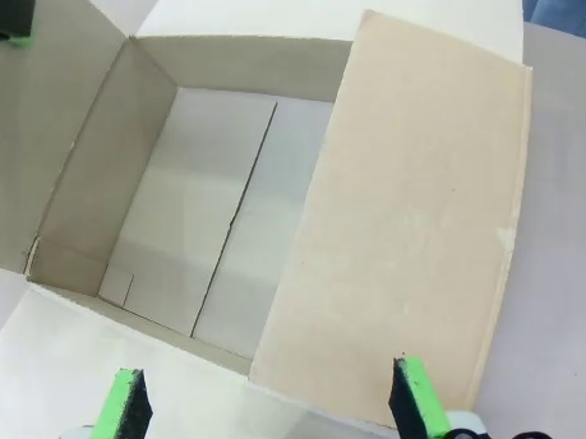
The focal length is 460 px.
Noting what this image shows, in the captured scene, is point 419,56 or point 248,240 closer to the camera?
point 419,56

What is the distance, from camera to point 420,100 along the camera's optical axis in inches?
10.51

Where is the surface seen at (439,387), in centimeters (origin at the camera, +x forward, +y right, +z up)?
(23.0, 8.1, -8.9)

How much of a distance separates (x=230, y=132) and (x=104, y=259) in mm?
181

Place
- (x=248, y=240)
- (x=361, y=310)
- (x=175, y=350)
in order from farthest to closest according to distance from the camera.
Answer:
(x=248, y=240) → (x=175, y=350) → (x=361, y=310)

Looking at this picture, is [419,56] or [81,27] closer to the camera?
[419,56]

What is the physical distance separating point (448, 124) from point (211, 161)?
252 mm

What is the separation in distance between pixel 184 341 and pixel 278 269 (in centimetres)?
10.2

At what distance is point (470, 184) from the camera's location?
25.6cm

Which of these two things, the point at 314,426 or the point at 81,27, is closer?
the point at 314,426

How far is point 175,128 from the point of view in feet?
1.55

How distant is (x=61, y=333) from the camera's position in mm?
315

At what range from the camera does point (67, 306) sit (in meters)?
0.33

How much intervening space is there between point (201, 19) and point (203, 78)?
3.15 inches

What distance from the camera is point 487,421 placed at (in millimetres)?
312

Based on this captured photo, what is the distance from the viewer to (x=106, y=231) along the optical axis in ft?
1.42

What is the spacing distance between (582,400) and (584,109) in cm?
25.4

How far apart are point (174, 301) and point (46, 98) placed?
0.21m

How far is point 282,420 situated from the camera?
0.25 m

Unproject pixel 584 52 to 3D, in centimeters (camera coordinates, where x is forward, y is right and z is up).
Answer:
(38.0, 29.5, 16.8)

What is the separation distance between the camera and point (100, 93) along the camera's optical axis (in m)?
0.38

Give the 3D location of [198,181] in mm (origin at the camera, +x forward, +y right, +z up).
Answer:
(442, -91, 37)

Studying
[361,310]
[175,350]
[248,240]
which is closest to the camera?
[361,310]
